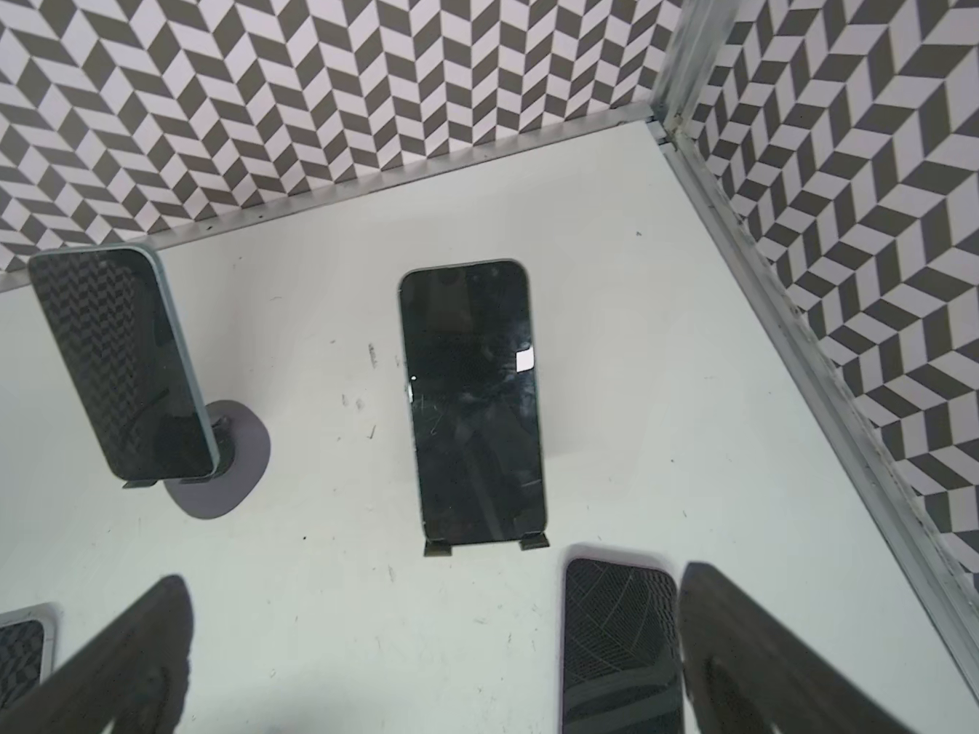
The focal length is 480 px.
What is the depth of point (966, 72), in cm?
27.0
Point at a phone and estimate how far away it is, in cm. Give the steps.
Position in the image: (467, 327)
Endpoints: (461, 266), (488, 541)
Span in the image = sqrt((488 - 461)**2 + (541 - 266)**2) = 276 px
Actual span ~ 14.3 cm
Depth = focal length * actual span / span in the image = 480 * 14.3 / 276 = 24.9 cm
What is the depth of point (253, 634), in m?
0.327
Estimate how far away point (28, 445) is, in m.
0.401
